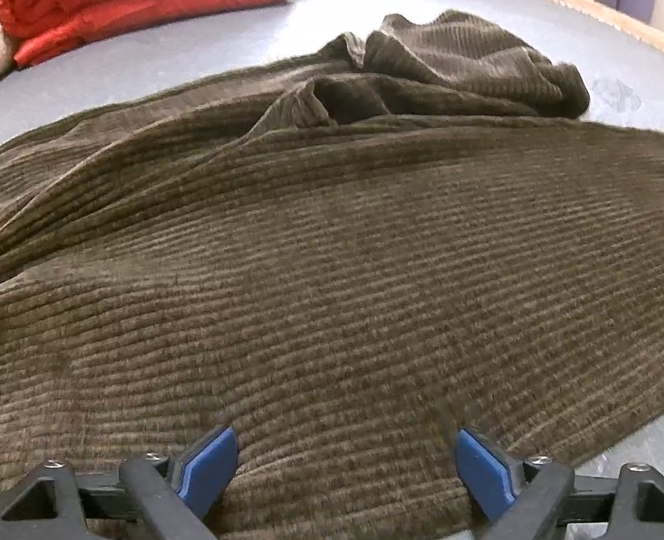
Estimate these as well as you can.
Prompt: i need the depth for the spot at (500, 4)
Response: 94.1 centimetres

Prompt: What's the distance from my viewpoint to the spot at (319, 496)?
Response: 14.1 centimetres

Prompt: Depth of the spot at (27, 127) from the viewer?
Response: 42.9 centimetres

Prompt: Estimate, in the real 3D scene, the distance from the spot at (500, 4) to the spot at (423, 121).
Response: 91.3 centimetres

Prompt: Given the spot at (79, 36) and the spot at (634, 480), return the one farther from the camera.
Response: the spot at (79, 36)

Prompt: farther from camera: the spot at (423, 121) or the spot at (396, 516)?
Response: the spot at (423, 121)

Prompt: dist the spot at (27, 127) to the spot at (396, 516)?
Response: 54.6 centimetres

